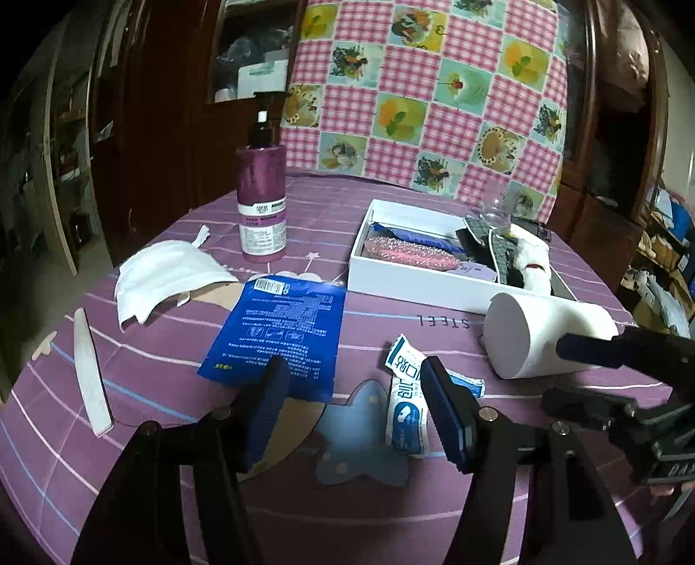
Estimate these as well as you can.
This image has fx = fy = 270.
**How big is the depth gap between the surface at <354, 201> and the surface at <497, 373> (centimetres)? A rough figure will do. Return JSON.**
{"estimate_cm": 33}

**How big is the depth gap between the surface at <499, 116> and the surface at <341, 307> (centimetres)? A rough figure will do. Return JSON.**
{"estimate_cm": 20}

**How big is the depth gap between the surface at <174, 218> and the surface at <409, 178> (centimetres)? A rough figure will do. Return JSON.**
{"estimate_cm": 18}

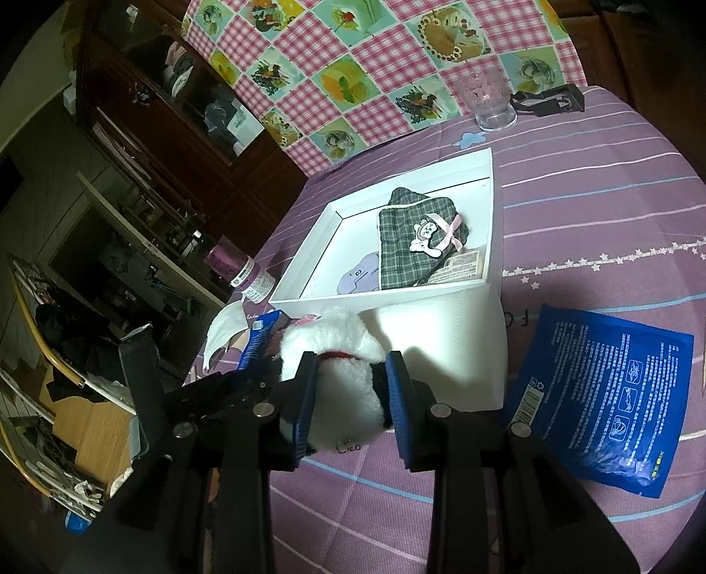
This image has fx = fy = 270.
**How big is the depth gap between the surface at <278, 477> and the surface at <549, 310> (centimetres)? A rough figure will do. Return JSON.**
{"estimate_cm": 5}

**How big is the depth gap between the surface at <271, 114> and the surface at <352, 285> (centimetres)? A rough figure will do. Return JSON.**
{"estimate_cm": 30}

